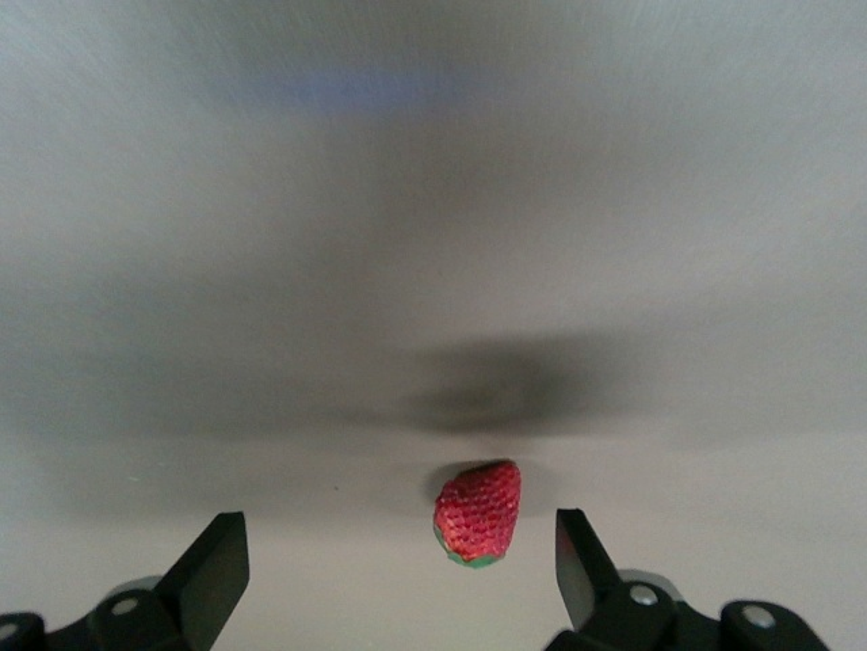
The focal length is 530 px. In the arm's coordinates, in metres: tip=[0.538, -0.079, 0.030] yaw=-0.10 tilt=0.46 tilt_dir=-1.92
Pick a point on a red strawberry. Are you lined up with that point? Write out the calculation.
Red strawberry: pixel (477, 502)
Where the gripper would land: (418, 435)
Error right in the picture ≈ 0.023 m
Error up in the picture ≈ -0.016 m
Picture right, in the arm's axes = (cos(yaw), sin(yaw)) = (cos(-0.10), sin(-0.10)) = (0.995, -0.100)
Picture up, in the arm's axes = (-sin(yaw), cos(yaw)) = (0.100, 0.995)
Move = error right * picture right + error up * picture up = 0.023 * (0.995, -0.100) + (-0.016) * (0.100, 0.995) = (0.021, -0.018) m
Target = tip + move = (0.538, -0.079) + (0.021, -0.018) = (0.559, -0.097) m
Distance to move = sqrt(0.021^2 + (-0.018)^2) = 0.028 m
Lined up (within 0.02 m)? 0.028 >= 0.02, so no
